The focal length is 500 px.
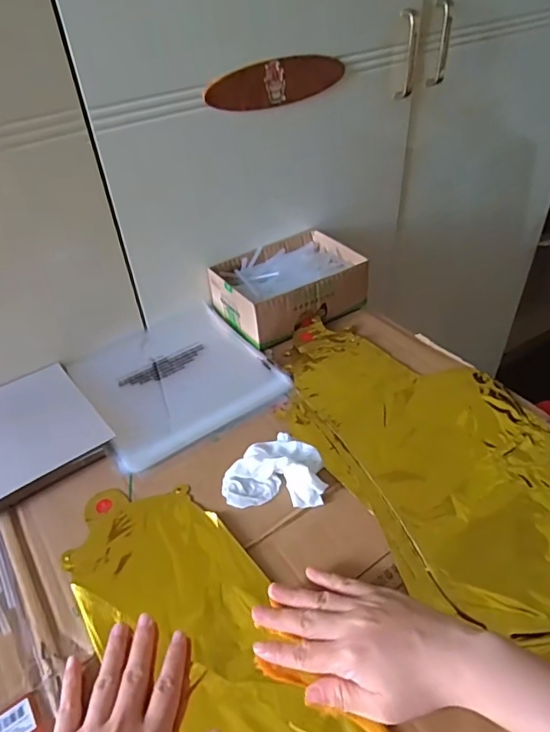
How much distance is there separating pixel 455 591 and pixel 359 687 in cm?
11.7

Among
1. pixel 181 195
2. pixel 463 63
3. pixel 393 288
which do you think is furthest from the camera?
pixel 463 63

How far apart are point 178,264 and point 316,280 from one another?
254mm

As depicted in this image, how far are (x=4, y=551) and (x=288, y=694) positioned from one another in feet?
0.920

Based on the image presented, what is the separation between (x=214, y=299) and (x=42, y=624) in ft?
1.446

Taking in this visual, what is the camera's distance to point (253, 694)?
0.355 meters

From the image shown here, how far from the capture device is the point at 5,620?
405mm

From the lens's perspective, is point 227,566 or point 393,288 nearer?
point 227,566

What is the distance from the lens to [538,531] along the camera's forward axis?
17.40 inches

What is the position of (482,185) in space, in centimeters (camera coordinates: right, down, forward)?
(58.1, -50.6, 140.5)

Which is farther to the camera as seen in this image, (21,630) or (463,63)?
(463,63)

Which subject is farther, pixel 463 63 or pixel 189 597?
pixel 463 63

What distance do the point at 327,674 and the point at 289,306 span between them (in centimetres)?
40.6

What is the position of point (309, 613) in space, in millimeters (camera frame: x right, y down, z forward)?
(26, 184, 373)

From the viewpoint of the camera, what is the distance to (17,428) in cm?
57.7

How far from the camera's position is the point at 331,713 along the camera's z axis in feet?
1.133

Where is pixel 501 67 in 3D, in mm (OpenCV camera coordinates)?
(521, -688, 1158)

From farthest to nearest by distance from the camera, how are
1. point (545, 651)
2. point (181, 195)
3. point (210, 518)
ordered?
point (181, 195) > point (210, 518) > point (545, 651)

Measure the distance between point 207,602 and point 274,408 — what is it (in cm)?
22.3

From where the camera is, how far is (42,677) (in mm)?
373

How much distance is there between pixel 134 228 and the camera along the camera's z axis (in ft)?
2.419

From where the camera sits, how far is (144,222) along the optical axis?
0.742 metres

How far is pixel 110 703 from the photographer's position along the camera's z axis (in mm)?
343
